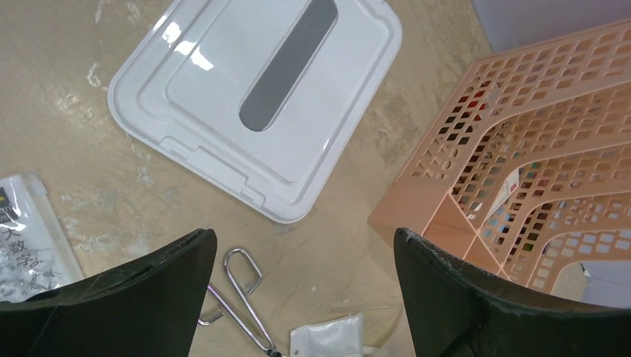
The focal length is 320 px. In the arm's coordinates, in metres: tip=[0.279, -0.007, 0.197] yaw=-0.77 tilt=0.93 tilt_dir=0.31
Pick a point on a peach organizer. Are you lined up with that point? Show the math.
Peach organizer: pixel (533, 119)
Spot straight below the gripper: (207, 199)
Gap right in the picture ≈ 0.427 m
Gap up in the picture ≈ 0.100 m
Picture right, in the arm's axes = (cos(yaw), sin(yaw)) = (cos(-0.77), sin(-0.77)) = (0.718, -0.696)
Picture up, in the arm's axes = (-sin(yaw), cos(yaw)) = (0.696, 0.718)
Move = gap right · picture right + gap up · picture up = 0.427 · (0.718, -0.696) + 0.100 · (0.696, 0.718) = (0.376, -0.225) m
Goal = tip + move = (0.279, -0.007) + (0.376, -0.225) = (0.655, -0.232) m
Length of the move = √(0.376² + (-0.225)²) = 0.438 m
Lined up (within 0.02 m)? 0.438 ≥ 0.02, so no
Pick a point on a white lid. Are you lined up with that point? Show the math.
White lid: pixel (246, 82)
Spot straight below the gripper: (207, 199)
Gap right in the picture ≈ 0.034 m
Gap up in the picture ≈ 0.111 m
Picture right, in the arm's axes = (cos(yaw), sin(yaw)) = (cos(-0.77), sin(-0.77)) = (0.718, -0.696)
Picture up, in the arm's axes = (-sin(yaw), cos(yaw)) = (0.696, 0.718)
Move = gap right · picture right + gap up · picture up = 0.034 · (0.718, -0.696) + 0.111 · (0.696, 0.718) = (0.102, 0.056) m
Goal = tip + move = (0.279, -0.007) + (0.102, 0.056) = (0.381, 0.049) m
Length of the move = √(0.102² + 0.056²) = 0.116 m
Lined up (within 0.02 m)? 0.116 ≥ 0.02, so no
